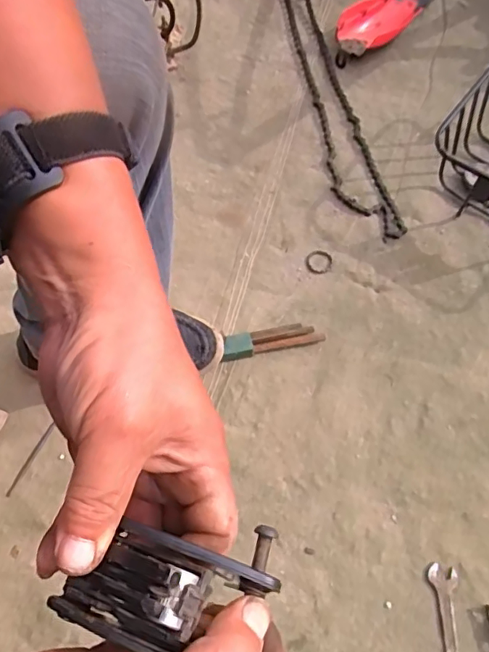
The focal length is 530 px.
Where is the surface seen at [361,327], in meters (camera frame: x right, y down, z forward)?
(0.157, 0.005, 0.732)

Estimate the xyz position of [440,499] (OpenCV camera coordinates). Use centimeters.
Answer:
(23.6, 21.3, 64.7)

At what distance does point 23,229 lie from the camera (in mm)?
236

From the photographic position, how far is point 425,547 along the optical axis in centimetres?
62.7

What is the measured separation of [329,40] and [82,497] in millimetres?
892

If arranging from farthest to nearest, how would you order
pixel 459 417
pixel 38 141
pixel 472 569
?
1. pixel 459 417
2. pixel 472 569
3. pixel 38 141

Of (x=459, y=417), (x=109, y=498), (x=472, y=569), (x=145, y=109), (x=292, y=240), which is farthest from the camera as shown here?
(x=292, y=240)

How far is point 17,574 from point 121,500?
1.730ft

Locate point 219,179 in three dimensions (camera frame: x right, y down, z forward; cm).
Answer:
(-4.0, -21.9, 81.8)

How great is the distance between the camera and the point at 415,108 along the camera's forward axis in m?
0.83

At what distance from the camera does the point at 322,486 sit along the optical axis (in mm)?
648

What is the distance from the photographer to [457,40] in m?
0.86

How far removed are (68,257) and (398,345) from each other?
56.6 cm

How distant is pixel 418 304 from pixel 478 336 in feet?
0.29

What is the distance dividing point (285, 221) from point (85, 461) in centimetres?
64.3

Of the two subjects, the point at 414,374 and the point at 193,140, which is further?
the point at 193,140

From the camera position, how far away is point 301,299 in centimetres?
75.0

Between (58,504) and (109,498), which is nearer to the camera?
(109,498)

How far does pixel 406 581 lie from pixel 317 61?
2.546 ft

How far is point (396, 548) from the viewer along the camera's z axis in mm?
628

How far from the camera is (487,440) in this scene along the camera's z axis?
67.0 centimetres

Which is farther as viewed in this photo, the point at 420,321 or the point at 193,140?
the point at 193,140

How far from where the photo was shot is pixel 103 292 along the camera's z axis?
0.23m
